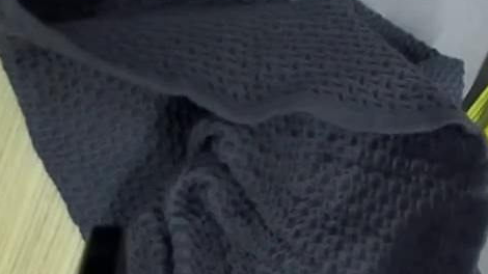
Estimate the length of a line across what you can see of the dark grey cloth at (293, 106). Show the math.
Actual span: about 14.7 cm
Opposite edges: (70, 214), (423, 45)
Span in the image = sqrt((423 - 70)^2 + (214 - 45)^2) = 391 px
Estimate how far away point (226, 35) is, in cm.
23.5
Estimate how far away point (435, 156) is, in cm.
24.9
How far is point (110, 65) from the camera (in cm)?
22.1
